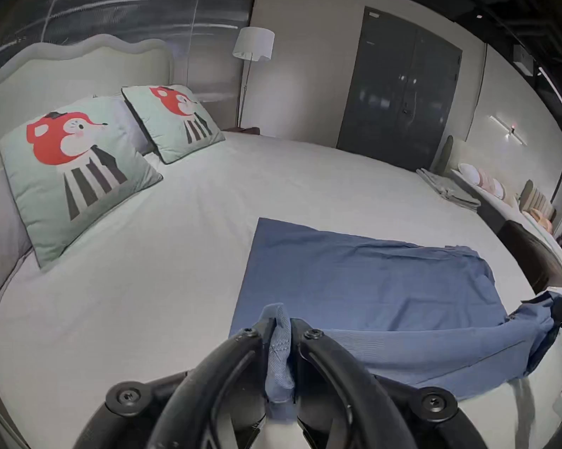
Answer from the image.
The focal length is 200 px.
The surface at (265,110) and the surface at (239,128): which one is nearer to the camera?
The surface at (239,128).

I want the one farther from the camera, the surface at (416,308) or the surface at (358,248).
The surface at (358,248).

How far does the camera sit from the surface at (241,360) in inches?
Around 2.6 inches.

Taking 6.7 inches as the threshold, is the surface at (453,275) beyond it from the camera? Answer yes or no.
Yes.

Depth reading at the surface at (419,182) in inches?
Around 34.5 inches.

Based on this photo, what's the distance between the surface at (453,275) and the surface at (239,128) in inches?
Around 72.7 inches.

